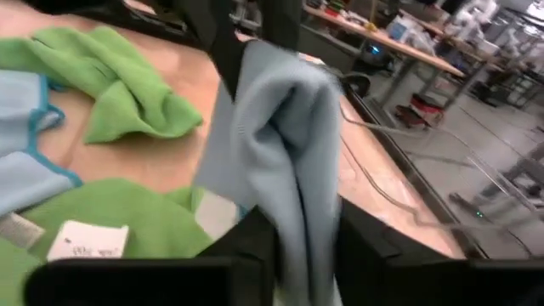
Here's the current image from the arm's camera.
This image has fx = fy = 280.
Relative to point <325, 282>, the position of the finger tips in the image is higher.
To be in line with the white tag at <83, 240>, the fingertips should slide 155 mm left.
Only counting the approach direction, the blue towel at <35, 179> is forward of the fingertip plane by 104 mm.
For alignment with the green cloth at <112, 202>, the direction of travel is left.
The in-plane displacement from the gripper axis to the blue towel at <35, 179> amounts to 205 mm left and 42 mm down.
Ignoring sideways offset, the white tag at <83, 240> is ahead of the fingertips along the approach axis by 75 mm.
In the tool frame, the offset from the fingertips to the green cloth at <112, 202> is 149 mm left, 66 mm down and 109 mm forward.
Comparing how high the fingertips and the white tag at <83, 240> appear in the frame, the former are higher.
